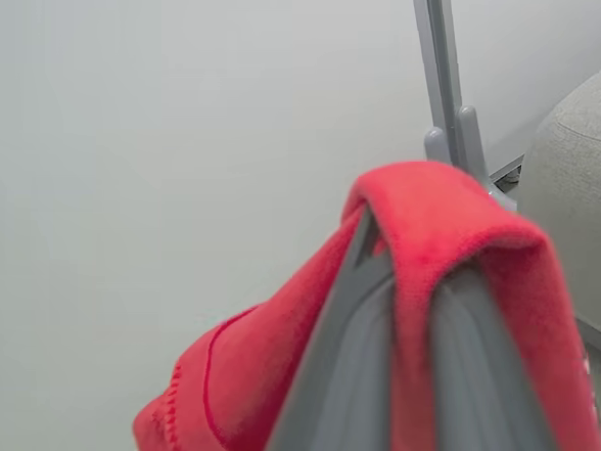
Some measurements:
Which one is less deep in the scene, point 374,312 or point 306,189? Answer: point 374,312
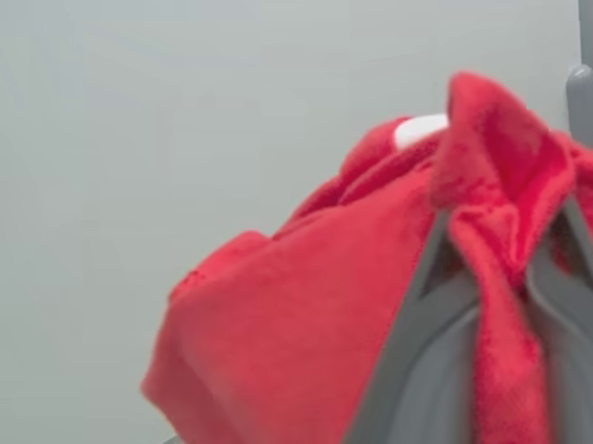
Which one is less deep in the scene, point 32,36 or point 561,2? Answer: point 32,36
